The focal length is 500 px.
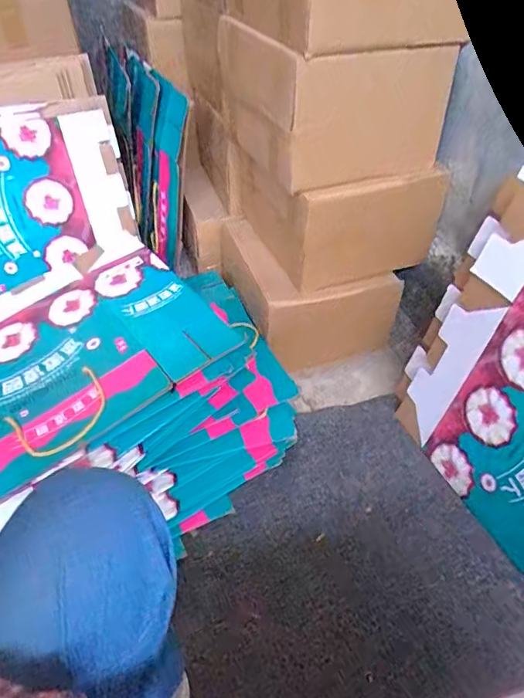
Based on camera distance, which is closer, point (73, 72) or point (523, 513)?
point (523, 513)

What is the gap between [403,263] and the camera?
3.450 feet

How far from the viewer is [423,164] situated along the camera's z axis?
922mm

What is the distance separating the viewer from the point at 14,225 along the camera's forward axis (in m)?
1.088

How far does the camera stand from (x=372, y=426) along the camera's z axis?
3.318ft

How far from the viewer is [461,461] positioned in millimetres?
877

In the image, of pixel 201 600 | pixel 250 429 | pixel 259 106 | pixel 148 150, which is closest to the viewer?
pixel 201 600

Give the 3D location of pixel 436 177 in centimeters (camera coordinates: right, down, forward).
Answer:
(32.4, -31.8, 93.8)

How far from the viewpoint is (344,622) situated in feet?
2.406

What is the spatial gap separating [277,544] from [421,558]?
228 mm

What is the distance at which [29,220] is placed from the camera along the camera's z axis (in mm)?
1099

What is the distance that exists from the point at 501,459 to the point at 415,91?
0.610 meters

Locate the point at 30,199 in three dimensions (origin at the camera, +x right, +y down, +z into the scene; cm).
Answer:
(-48.6, -31.4, 106.0)

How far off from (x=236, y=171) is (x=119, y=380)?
57.3 cm

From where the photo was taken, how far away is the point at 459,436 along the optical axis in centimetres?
87.0

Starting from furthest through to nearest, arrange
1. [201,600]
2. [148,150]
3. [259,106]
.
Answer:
[148,150] > [259,106] > [201,600]

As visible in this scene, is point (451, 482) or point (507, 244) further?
point (451, 482)

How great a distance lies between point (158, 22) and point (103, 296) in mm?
666

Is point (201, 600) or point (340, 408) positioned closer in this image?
point (201, 600)

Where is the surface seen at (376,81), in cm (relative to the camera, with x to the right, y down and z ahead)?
(17.8, -41.6, 78.5)

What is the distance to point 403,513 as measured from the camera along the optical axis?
2.812 ft

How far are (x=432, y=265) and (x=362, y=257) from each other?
166mm

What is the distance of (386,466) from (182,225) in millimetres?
745
